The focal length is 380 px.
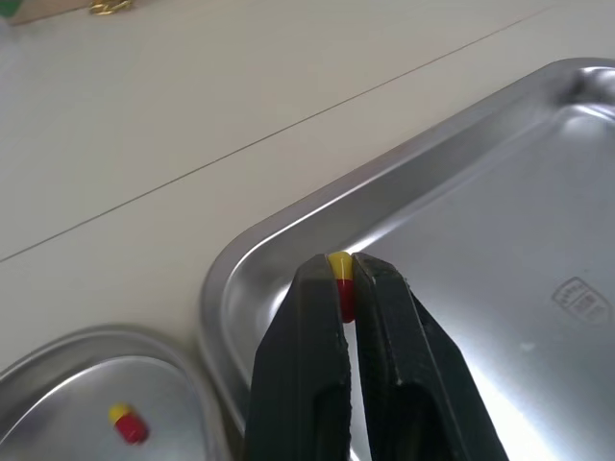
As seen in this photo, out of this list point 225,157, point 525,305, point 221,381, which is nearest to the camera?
point 221,381

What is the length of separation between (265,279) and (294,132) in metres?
0.127

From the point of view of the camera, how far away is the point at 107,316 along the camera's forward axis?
0.180 m

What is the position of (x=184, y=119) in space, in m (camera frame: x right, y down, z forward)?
(-0.091, -0.080, 0.270)

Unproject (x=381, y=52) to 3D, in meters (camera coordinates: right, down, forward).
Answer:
(0.057, -0.146, 0.307)

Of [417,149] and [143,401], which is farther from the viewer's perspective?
[417,149]

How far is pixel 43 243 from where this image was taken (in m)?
0.211

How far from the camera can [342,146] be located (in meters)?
0.243

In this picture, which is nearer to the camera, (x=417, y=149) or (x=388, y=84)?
(x=417, y=149)

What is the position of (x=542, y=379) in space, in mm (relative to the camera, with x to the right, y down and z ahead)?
(97, 62, 156)

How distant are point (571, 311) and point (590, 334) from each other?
0.012 metres

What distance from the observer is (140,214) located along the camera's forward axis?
0.719ft

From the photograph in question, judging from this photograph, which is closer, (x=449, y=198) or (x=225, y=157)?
(x=449, y=198)

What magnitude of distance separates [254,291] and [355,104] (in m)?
0.169

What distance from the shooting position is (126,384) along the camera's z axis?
5.93 inches

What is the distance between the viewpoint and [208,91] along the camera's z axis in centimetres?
28.9

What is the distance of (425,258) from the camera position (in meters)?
0.192

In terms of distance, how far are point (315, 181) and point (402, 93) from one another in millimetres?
106

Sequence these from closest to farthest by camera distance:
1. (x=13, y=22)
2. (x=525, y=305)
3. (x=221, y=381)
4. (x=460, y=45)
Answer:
(x=221, y=381), (x=525, y=305), (x=460, y=45), (x=13, y=22)

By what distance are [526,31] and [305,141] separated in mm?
225

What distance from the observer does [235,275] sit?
161mm

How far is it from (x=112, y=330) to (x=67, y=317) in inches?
1.78

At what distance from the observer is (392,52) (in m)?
0.306
